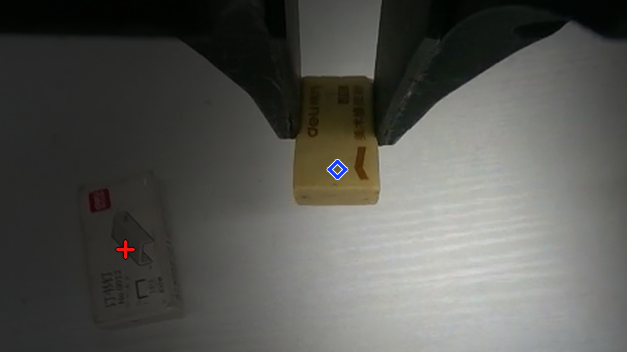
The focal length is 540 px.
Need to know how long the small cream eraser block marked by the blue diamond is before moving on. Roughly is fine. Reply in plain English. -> It's 35 mm long.
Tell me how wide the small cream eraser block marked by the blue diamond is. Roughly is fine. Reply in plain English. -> Something like 21 mm.
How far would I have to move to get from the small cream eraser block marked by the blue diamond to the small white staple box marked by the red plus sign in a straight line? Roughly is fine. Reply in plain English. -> approx 105 mm
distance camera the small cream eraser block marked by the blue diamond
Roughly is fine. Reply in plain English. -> It's roughly 135 mm from the lens.
